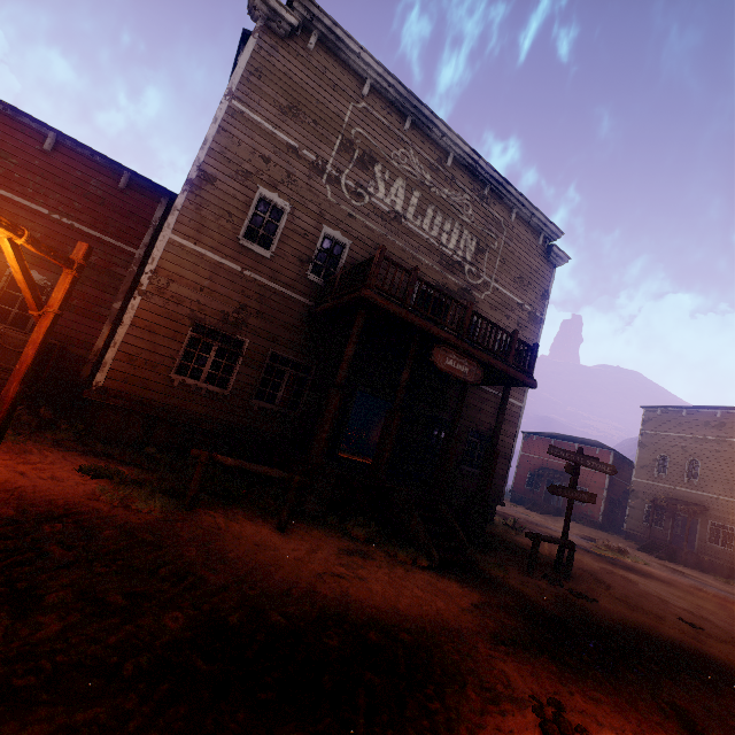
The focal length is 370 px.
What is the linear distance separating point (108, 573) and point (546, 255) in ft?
58.3

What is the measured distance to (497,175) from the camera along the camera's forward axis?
46.5 feet

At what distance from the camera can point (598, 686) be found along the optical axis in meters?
4.19

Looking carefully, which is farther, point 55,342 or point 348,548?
point 55,342

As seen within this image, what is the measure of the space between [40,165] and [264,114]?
242 inches

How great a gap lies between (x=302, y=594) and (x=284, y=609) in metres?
0.46

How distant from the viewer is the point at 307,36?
417 inches

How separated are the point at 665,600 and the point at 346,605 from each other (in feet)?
38.6

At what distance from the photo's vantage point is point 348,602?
4.30 metres

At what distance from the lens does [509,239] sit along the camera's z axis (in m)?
15.0

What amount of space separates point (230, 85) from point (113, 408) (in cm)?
859

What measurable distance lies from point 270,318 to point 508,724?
9.04m

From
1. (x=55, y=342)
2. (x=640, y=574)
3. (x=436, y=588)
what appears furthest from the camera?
(x=640, y=574)

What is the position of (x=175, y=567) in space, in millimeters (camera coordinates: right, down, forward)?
(-2020, 2105, 3859)

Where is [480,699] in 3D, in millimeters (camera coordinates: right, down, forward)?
(1000, 2938, 3248)

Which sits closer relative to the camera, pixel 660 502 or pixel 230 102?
pixel 230 102

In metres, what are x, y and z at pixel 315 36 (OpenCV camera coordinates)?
(-1.51, -9.58, 10.62)

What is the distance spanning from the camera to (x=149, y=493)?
5449 millimetres

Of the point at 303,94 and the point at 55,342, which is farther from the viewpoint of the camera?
the point at 303,94

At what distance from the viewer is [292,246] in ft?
33.9

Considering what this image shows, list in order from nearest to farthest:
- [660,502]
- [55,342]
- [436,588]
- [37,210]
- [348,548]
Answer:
[436,588]
[348,548]
[55,342]
[37,210]
[660,502]

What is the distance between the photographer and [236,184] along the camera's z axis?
9.58m

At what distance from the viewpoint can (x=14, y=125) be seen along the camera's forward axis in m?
9.58
